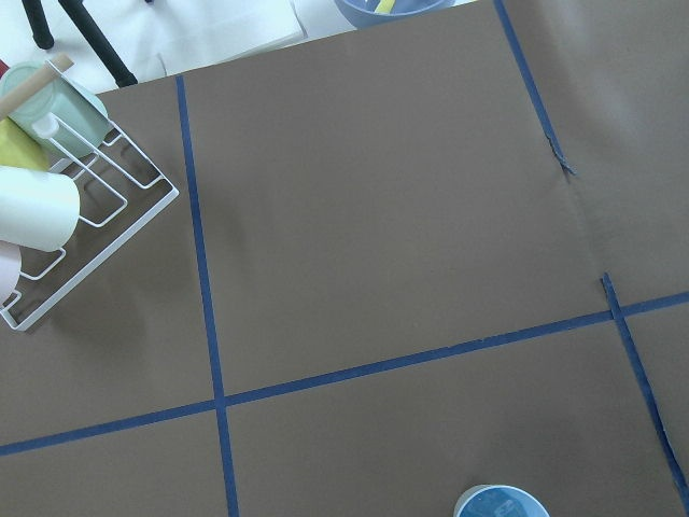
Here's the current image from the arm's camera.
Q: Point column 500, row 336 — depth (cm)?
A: 49.1 centimetres
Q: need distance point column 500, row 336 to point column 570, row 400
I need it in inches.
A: 3.3 inches
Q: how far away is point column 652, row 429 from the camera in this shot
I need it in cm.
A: 45.5 centimetres
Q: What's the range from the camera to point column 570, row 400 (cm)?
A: 46.9 centimetres
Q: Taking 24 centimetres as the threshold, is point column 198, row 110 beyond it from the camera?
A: yes
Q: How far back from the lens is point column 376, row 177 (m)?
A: 0.551 metres
